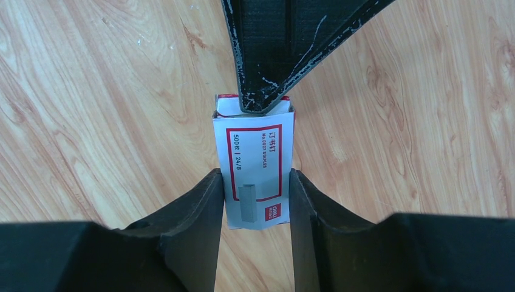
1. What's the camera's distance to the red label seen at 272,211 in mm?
146 mm
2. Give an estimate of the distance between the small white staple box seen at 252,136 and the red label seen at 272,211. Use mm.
48 mm
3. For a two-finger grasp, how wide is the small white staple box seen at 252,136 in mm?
37 mm
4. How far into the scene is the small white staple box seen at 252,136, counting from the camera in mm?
123 mm
